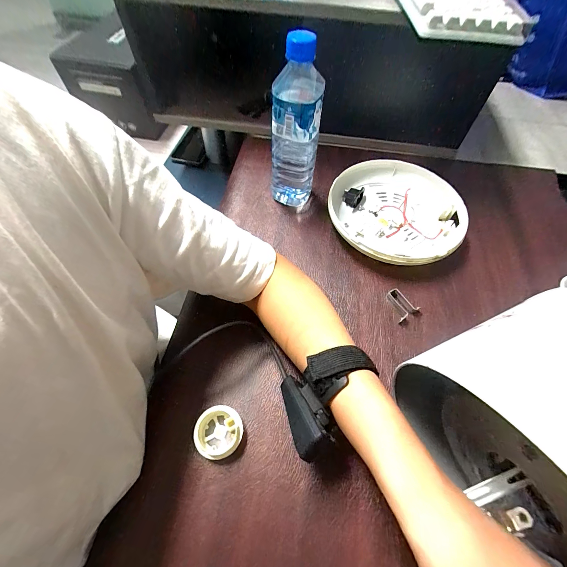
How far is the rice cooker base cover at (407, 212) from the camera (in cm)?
44.3
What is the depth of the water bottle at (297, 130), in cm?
39.0
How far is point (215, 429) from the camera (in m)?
0.281
